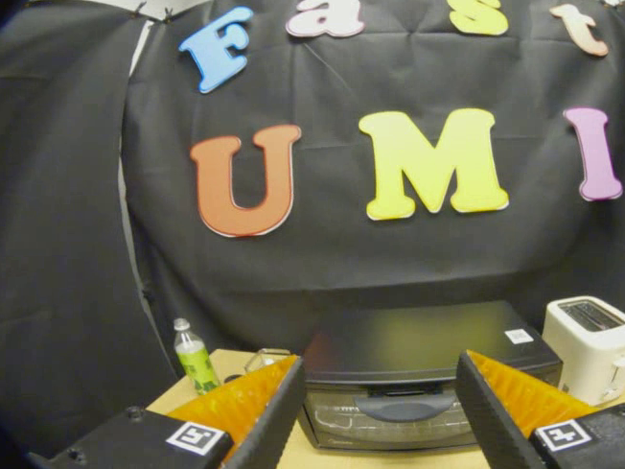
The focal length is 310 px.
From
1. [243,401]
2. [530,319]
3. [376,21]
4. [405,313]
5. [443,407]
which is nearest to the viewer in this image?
[243,401]

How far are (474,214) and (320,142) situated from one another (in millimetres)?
424

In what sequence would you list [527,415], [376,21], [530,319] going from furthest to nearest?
1. [376,21]
2. [530,319]
3. [527,415]

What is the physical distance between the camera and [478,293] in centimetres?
62.3

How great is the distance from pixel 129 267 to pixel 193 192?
33.5cm

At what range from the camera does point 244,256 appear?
762 millimetres

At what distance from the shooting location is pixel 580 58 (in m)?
0.51

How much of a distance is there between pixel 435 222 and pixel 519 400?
2.081ft

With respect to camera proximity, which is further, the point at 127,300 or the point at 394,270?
the point at 127,300

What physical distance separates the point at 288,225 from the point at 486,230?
471mm

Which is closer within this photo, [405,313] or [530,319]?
[405,313]

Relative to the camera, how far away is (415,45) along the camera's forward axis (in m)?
0.68

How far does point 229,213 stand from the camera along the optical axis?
77.4 cm

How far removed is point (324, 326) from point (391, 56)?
31.10 inches

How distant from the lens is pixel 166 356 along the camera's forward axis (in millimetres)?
868

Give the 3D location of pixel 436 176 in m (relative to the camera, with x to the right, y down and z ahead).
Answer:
(0.285, -0.158, 0.669)

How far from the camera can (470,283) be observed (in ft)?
2.06

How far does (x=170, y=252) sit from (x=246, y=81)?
0.60 meters

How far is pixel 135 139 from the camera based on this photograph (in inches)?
32.24

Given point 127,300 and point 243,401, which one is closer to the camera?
point 243,401

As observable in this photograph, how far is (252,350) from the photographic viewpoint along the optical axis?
779 mm

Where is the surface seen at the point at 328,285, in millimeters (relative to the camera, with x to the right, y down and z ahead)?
(34, 135, 709)

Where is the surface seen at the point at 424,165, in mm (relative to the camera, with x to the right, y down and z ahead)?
(258, -190, 678)
